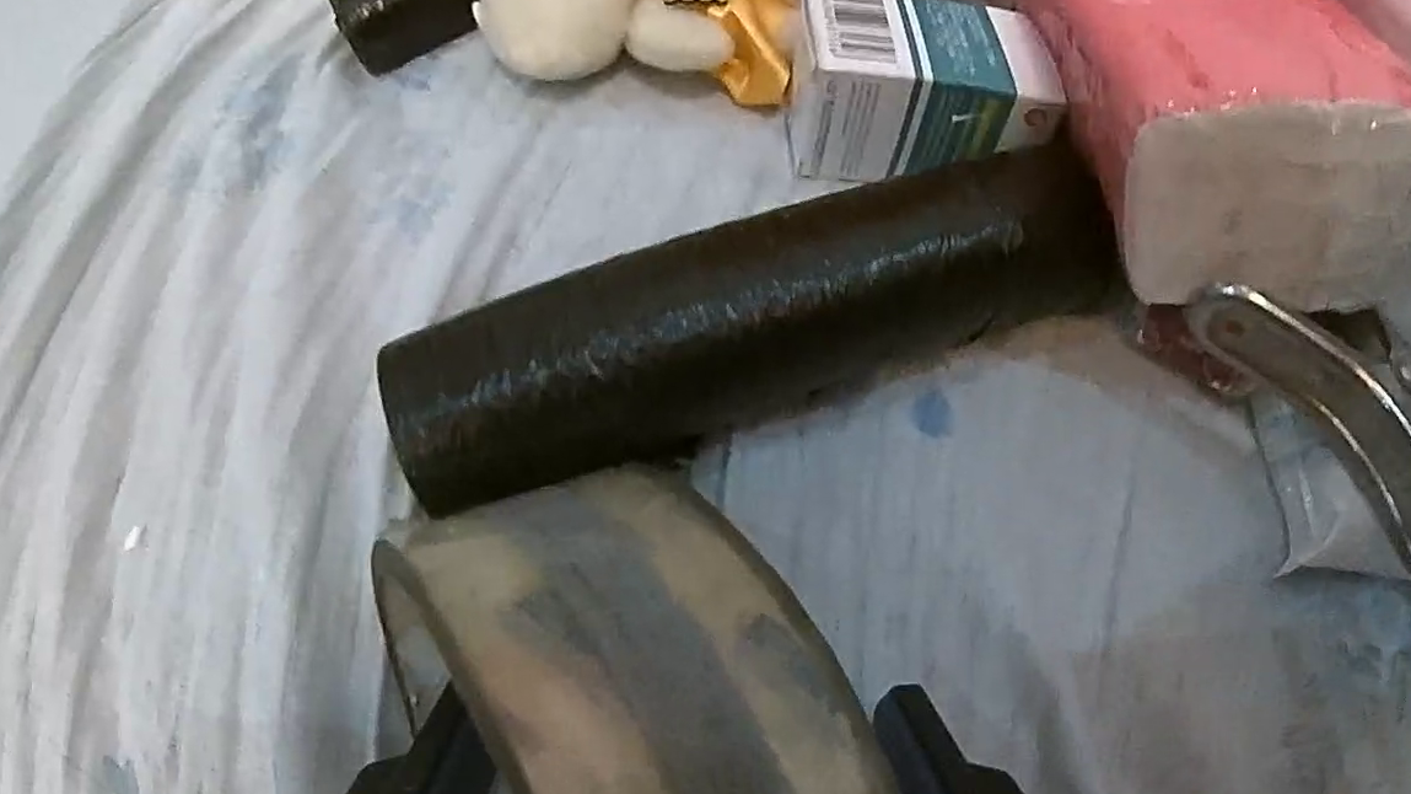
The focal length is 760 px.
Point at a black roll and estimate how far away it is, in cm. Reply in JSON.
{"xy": [623, 359], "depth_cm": 11.9}
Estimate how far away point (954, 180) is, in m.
0.132
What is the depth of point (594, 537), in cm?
10.0
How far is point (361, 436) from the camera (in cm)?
13.8
